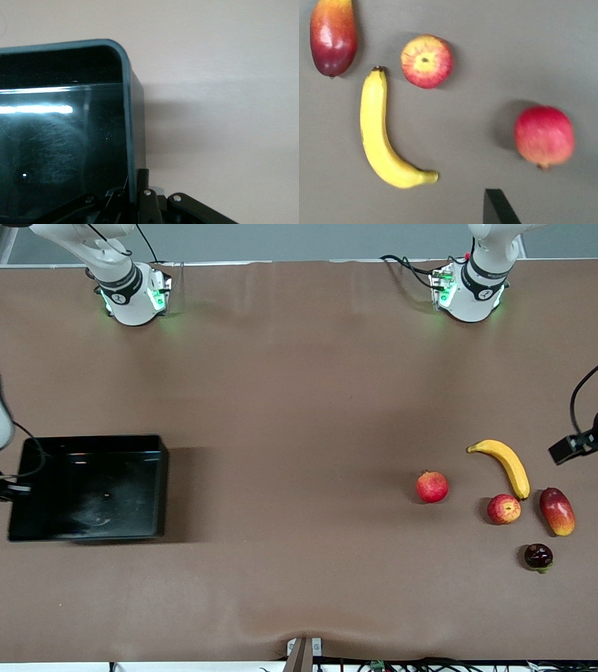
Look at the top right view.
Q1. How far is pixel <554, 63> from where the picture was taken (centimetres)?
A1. around 51.4 centimetres

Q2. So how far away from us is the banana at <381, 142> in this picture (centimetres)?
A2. around 51.0 centimetres

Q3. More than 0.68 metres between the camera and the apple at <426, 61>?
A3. nope

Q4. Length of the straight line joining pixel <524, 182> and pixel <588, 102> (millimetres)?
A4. around 148 millimetres

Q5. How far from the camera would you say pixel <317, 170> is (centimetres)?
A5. around 55.5 centimetres

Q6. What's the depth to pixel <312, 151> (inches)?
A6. around 21.6 inches

